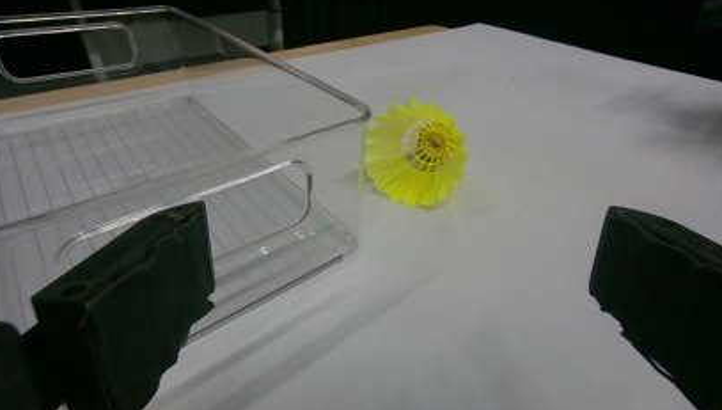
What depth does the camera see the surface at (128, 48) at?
That's 32.7cm.

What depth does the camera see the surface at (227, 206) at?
That's 23.5cm.

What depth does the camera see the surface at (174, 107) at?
That's 34.2cm.

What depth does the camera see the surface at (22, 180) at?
That's 24.8cm.

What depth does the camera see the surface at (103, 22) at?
That's 29.6cm.

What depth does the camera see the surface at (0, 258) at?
That's 10.4cm.

